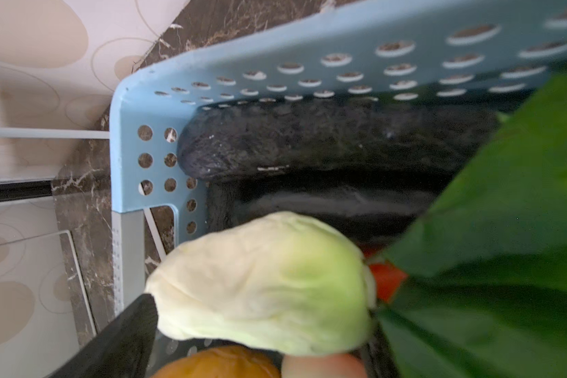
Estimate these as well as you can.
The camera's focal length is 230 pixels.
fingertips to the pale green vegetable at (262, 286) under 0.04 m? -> Yes
